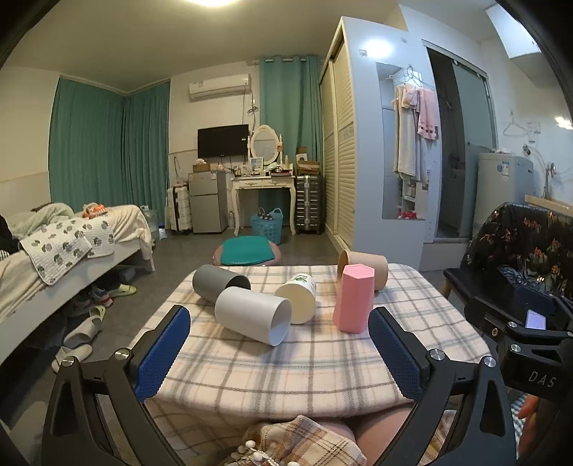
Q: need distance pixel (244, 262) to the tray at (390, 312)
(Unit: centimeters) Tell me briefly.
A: This photo doesn't show any tray.
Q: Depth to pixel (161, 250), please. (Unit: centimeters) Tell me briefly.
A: Around 229.1 cm.
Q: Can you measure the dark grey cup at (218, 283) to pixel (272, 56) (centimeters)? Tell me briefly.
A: Looks like 334.1 cm.
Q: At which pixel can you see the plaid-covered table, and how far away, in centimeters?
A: (287, 366), 26.2 cm
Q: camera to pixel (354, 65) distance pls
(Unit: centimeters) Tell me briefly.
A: Roughly 108.4 cm.
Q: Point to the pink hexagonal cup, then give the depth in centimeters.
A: (353, 298), 30.3 cm
